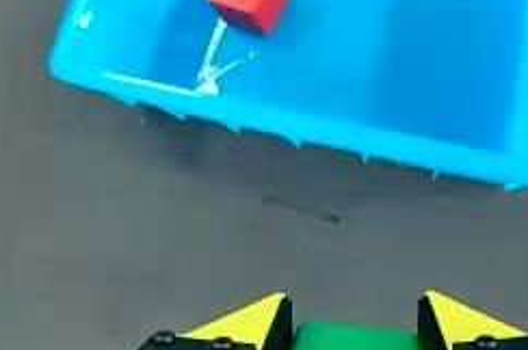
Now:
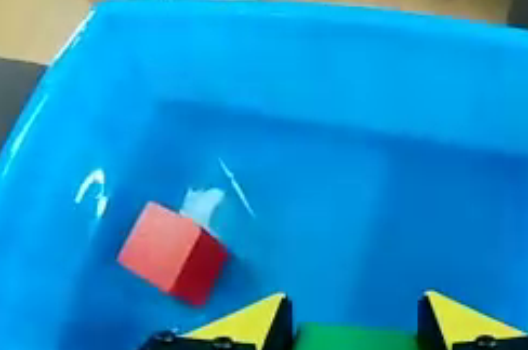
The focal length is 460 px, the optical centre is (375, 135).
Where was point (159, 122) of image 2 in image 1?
out of view
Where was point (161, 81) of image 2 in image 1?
out of view
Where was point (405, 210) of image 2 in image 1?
out of view
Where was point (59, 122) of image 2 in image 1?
out of view
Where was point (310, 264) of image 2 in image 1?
out of view
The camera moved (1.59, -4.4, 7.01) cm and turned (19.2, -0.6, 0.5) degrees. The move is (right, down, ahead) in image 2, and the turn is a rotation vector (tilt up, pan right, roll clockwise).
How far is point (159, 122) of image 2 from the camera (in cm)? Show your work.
In image 1: out of view, so can't triangulate
Estimated depth: about 22.2 cm
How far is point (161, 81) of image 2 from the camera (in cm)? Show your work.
In image 1: out of view, so can't triangulate
Estimated depth: about 21.2 cm
